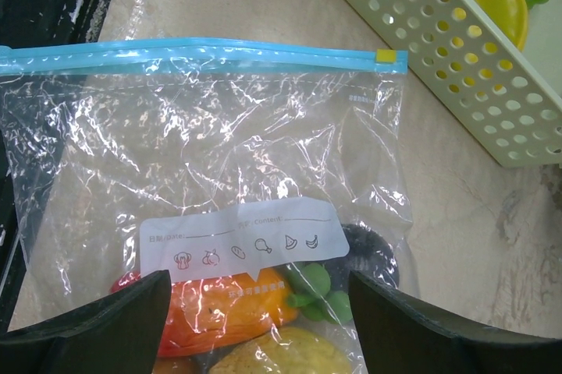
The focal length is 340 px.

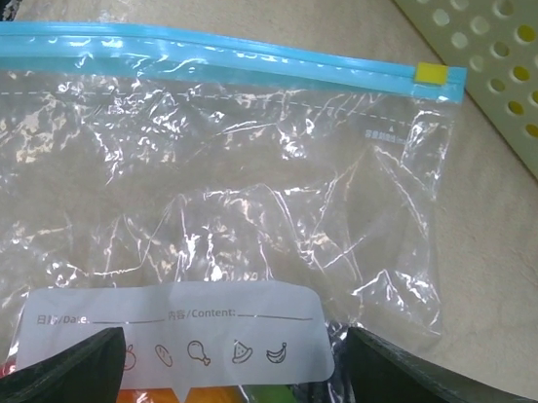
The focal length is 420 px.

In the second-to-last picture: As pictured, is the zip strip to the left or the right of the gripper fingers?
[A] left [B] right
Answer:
[A] left
